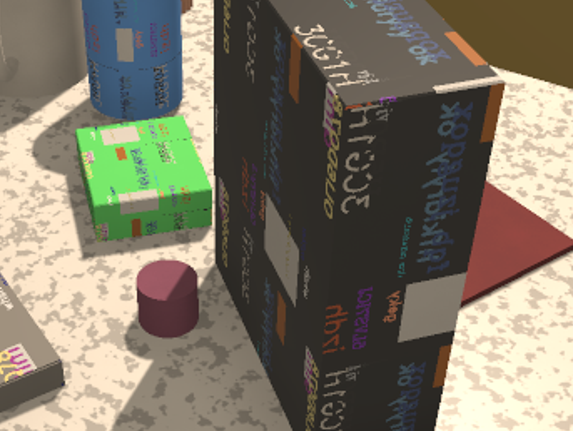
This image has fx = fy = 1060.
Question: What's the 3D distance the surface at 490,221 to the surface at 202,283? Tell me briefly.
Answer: Straight line: 18.1 centimeters.

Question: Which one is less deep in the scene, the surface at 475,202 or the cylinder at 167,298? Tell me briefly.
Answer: The surface at 475,202 sits closer.

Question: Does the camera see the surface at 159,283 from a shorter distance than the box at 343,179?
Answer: No.

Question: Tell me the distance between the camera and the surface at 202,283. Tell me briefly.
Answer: Its depth is about 60.4 centimeters.

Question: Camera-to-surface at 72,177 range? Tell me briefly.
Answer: It's roughly 68.0 centimeters from the lens.

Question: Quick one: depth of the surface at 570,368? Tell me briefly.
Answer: I'd estimate 56.4 centimeters.

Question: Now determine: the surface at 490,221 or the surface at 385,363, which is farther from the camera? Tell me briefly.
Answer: The surface at 490,221 is further.

